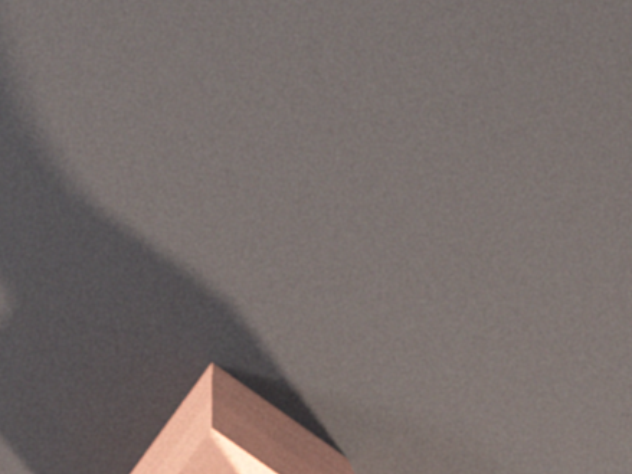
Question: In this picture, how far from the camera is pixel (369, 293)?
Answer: From the viewpoint of this photo, pixel (369, 293) is 163 mm away.

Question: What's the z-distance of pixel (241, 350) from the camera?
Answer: The photo places pixel (241, 350) at a depth of 161 mm.

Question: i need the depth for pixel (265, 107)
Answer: Pixel (265, 107) is at a depth of 156 mm.

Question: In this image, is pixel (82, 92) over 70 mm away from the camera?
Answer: Yes.

